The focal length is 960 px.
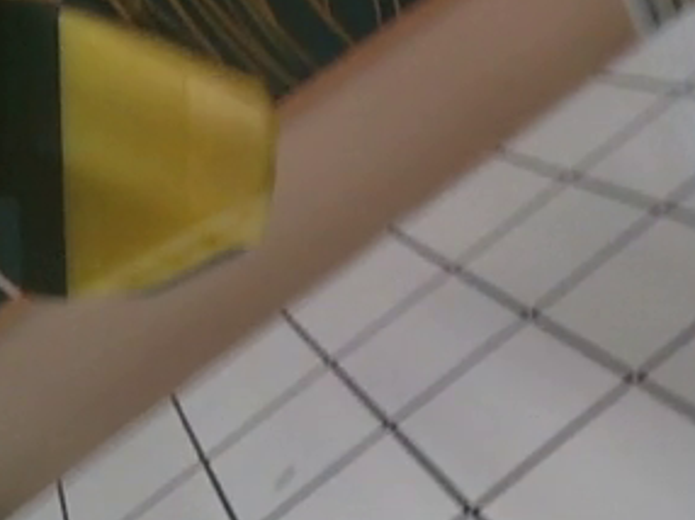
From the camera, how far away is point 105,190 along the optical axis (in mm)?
194

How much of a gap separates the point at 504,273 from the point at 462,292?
0.03 m

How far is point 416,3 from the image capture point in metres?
0.75

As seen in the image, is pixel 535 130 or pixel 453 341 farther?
pixel 535 130

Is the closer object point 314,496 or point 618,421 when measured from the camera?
point 618,421

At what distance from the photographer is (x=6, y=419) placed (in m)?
0.71

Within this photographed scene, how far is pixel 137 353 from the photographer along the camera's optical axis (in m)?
0.74

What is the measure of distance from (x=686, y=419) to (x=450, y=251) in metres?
0.26

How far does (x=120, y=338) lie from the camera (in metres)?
0.73

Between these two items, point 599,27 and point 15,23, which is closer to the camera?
point 15,23

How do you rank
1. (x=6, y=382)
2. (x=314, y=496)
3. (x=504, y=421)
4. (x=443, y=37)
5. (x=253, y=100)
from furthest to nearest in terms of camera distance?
(x=443, y=37)
(x=6, y=382)
(x=314, y=496)
(x=504, y=421)
(x=253, y=100)

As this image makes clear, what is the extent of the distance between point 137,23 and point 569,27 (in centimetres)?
34.1

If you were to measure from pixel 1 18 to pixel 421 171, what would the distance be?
590 mm

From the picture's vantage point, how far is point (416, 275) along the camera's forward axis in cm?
64.3

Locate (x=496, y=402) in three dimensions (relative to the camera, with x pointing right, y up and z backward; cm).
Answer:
(7.7, -7.4, -48.8)

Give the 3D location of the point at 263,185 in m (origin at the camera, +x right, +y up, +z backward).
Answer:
(-0.015, 0.013, -0.179)

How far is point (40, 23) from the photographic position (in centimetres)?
19.6

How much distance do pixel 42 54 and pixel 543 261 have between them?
0.42 m

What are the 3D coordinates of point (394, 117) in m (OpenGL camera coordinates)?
(0.038, 0.108, -0.758)

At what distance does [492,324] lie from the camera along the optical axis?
1.797ft

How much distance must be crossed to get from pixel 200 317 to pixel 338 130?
0.18 meters

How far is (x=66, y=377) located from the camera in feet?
2.37

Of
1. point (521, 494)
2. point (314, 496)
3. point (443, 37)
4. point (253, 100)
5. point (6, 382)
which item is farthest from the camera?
point (443, 37)
